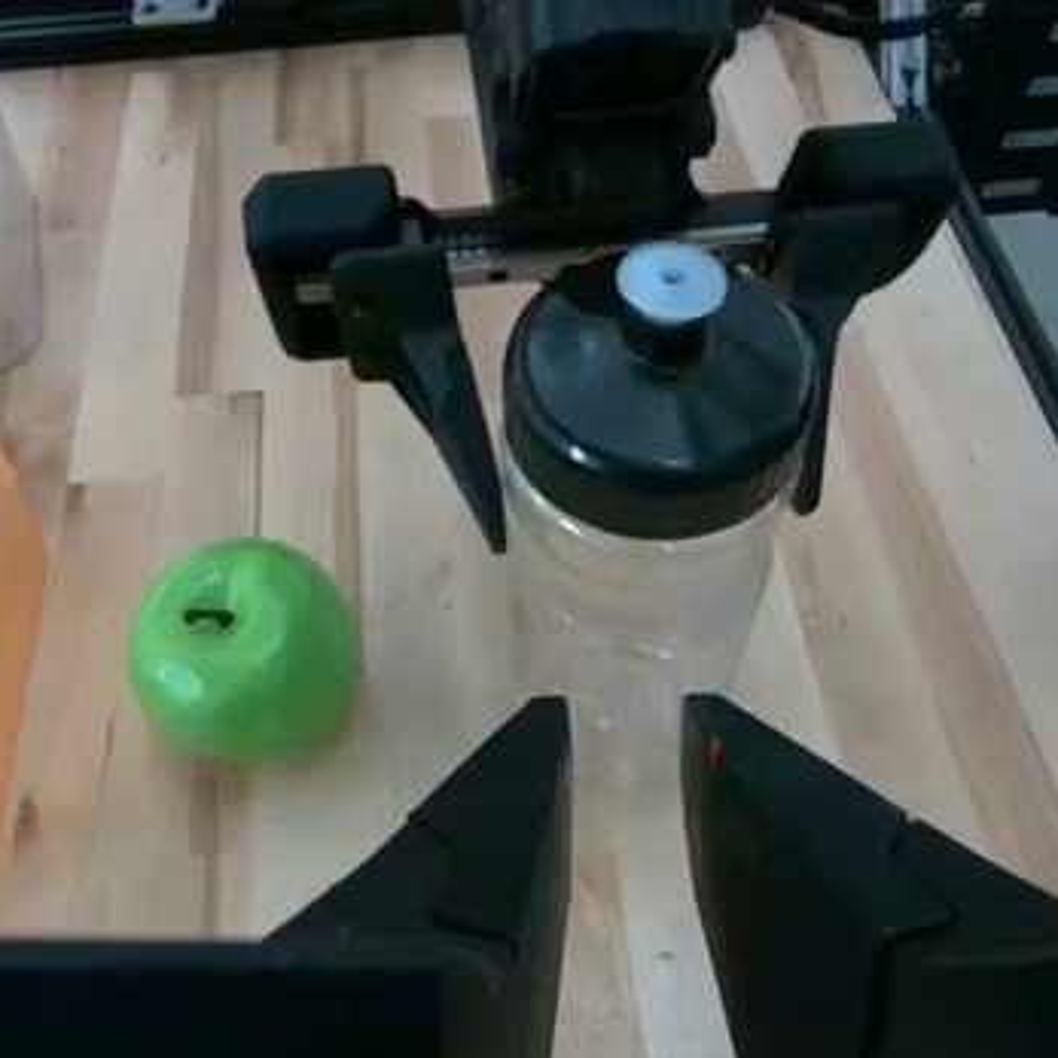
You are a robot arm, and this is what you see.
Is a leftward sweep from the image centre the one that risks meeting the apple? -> yes
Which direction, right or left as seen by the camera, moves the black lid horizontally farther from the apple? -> right
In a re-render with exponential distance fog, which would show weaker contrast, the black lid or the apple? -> the apple
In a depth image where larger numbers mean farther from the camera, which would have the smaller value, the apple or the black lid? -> the black lid
